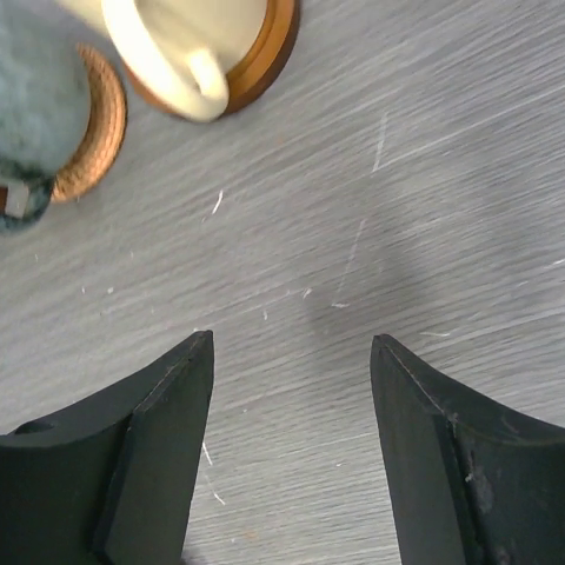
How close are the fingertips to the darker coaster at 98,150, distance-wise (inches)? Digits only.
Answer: 8.0
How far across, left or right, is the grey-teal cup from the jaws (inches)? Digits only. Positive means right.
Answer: -5.3
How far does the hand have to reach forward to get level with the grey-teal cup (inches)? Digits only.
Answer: 4.9
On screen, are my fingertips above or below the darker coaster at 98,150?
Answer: below
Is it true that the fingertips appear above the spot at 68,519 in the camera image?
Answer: yes
